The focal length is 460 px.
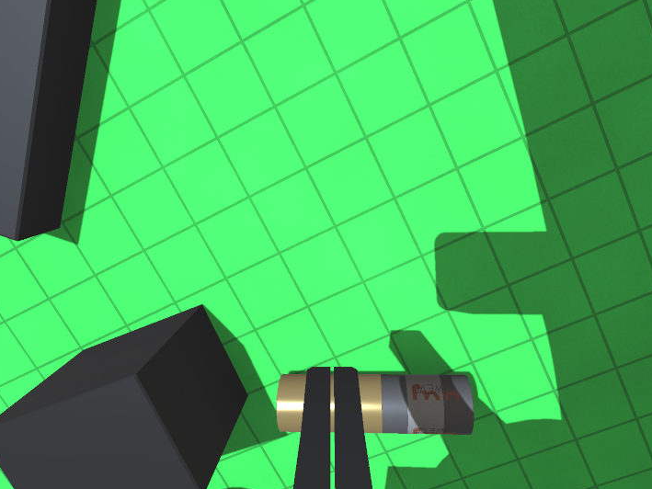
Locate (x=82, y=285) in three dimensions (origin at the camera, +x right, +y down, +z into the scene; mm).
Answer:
(-97, 16, 182)

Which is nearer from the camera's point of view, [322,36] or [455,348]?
[322,36]

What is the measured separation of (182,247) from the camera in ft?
0.57

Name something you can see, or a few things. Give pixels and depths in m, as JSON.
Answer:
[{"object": "battery", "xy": [392, 403], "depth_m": 0.162}, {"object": "block", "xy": [127, 415], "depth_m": 0.131}]

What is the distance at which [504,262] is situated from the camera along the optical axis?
6.51 inches

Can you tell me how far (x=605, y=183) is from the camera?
0.16 metres

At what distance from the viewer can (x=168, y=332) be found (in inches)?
6.22

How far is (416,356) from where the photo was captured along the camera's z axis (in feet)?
0.58

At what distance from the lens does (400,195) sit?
16.3 cm

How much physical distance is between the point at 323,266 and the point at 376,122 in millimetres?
55

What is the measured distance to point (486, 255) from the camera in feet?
0.54

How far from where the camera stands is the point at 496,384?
17.7cm

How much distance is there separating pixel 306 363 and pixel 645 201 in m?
0.14

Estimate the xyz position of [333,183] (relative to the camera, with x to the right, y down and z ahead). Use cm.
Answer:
(0.3, -2.2, 16.4)

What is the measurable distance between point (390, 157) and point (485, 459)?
12.8cm

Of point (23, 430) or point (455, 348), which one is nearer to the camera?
point (23, 430)

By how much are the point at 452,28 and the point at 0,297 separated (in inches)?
7.89

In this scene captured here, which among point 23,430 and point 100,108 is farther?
point 100,108
